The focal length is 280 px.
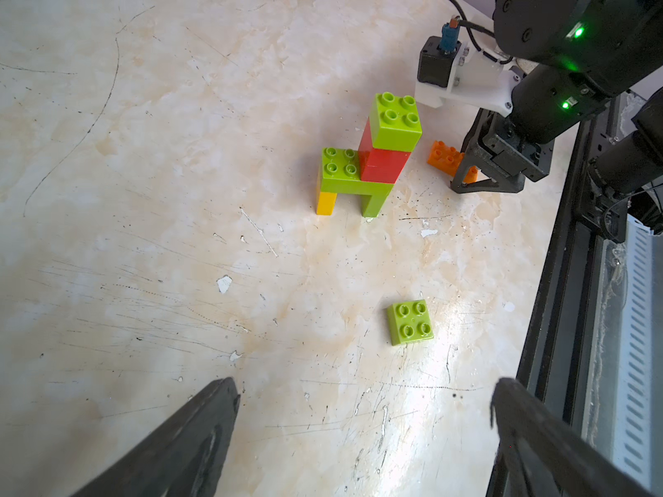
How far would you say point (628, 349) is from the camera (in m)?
0.267

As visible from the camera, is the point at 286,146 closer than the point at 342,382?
No

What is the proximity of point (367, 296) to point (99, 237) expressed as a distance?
0.226m

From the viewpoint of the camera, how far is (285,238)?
0.873 ft

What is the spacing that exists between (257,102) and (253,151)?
68 mm

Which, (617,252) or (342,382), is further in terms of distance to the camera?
(617,252)

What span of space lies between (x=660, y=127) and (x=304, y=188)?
1.311 ft

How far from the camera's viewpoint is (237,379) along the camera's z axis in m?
0.218

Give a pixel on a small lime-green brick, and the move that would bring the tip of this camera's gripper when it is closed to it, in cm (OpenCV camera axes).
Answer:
[410,322], offset (5.8, 1.1, 13.6)

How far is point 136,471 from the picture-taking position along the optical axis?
67 millimetres

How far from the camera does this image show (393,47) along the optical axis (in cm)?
41.2

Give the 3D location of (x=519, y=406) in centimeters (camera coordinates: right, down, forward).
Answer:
(5.4, 4.2, 7.6)

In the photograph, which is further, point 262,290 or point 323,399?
point 262,290

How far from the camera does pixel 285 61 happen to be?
36.0cm

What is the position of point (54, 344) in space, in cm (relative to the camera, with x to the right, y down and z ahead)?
(-18.8, 6.1, 21.3)

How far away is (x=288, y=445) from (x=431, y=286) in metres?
0.172

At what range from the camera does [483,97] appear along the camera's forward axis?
234 mm

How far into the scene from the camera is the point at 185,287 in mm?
238
